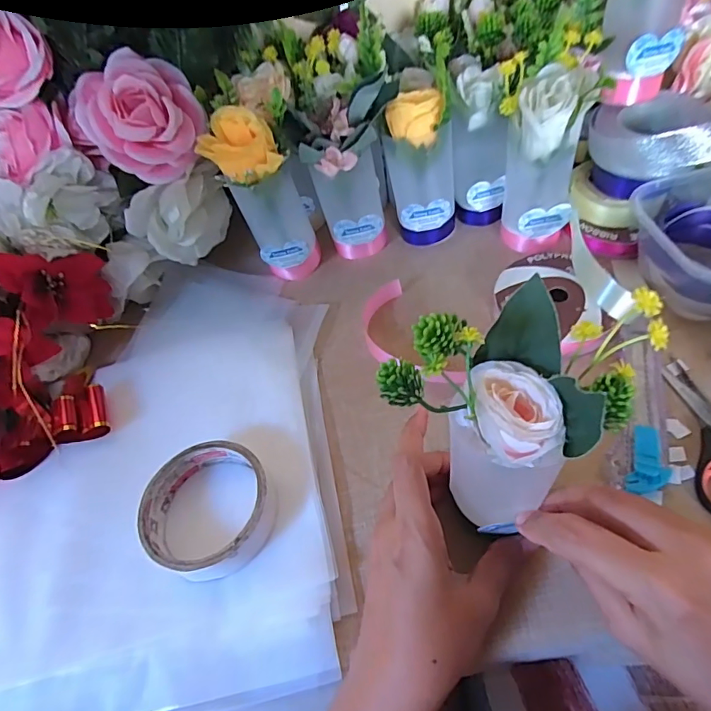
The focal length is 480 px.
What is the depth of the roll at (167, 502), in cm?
31.9
